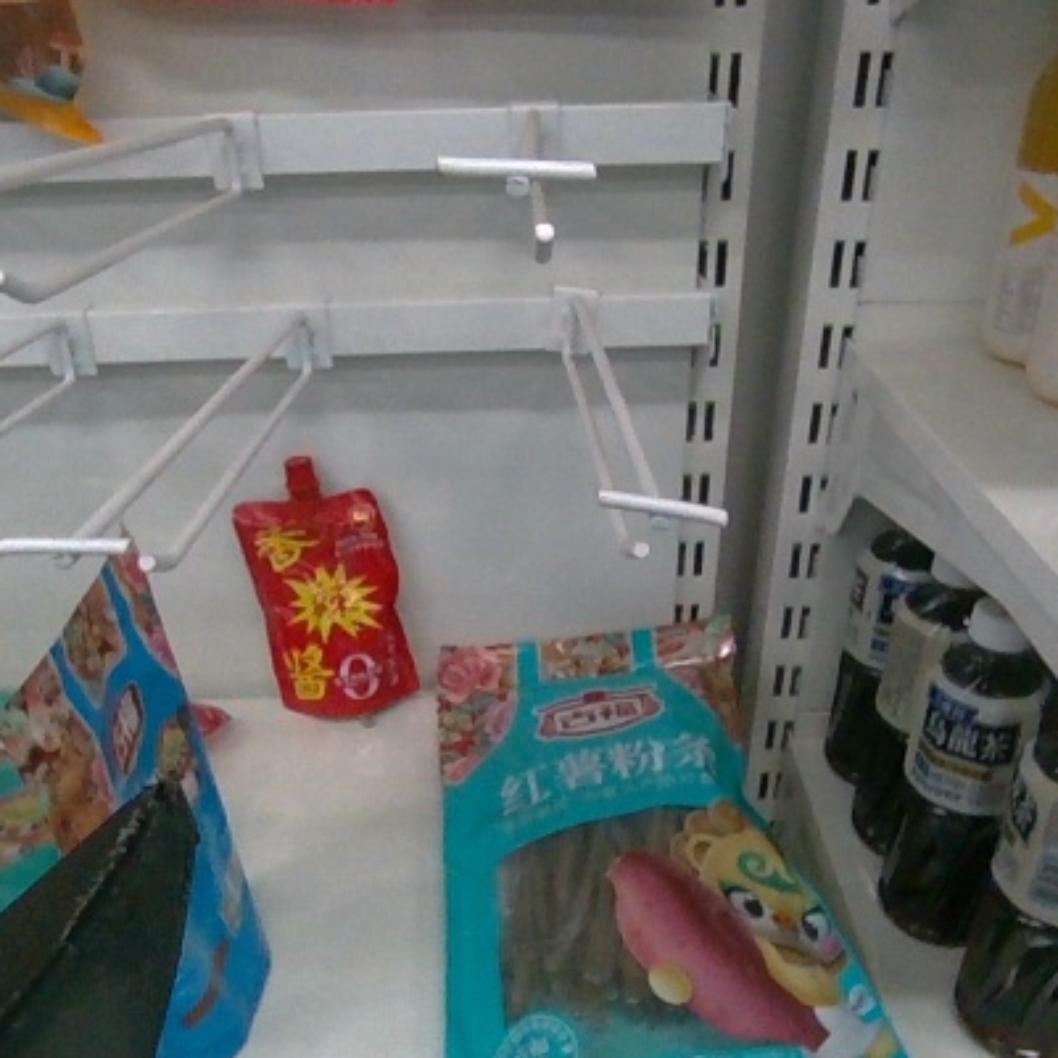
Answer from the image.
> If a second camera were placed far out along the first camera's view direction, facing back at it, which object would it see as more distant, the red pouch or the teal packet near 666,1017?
the teal packet
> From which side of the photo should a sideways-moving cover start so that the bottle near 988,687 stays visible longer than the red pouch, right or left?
left
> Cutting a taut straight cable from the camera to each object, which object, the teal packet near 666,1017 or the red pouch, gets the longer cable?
the red pouch
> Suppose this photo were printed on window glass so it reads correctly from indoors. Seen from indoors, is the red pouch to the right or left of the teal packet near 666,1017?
left
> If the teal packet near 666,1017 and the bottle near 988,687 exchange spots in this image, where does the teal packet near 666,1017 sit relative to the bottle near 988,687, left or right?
right
